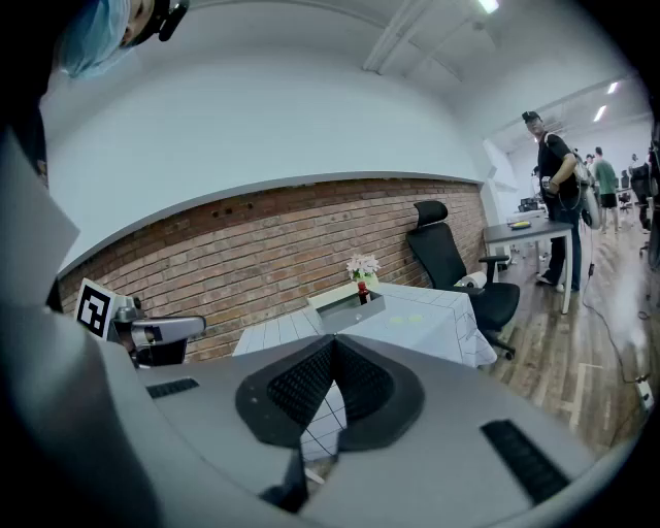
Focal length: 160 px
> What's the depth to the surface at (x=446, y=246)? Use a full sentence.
From where the picture was taken, the surface at (x=446, y=246) is about 107.3 centimetres away.
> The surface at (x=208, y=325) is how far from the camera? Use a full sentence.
From the look of it, the surface at (x=208, y=325) is 67.8 centimetres from the camera.
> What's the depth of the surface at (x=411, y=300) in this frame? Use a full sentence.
From the lens, the surface at (x=411, y=300) is about 55.2 centimetres away.
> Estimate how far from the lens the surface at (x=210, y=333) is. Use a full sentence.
The picture puts the surface at (x=210, y=333) at a depth of 67.8 centimetres.
